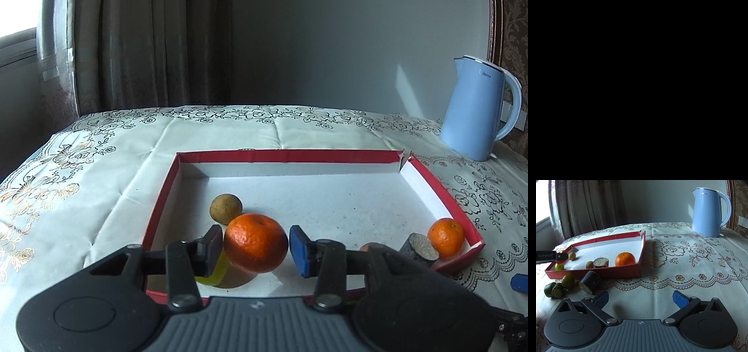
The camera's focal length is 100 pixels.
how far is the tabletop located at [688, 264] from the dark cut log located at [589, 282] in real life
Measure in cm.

21.4

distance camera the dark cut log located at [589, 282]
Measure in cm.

16.1

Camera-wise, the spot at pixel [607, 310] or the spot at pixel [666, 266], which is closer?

spot at pixel [607, 310]

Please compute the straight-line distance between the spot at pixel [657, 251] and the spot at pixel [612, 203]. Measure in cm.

110.7

